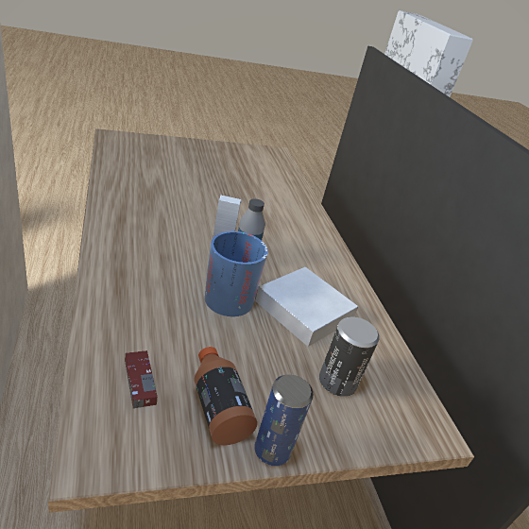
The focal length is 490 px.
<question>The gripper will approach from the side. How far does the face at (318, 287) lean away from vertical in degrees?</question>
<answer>90</answer>
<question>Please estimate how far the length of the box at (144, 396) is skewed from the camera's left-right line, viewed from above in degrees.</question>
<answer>70</answer>
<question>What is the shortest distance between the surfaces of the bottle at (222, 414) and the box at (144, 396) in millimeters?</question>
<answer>57</answer>
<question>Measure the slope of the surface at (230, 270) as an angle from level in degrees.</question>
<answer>89</answer>
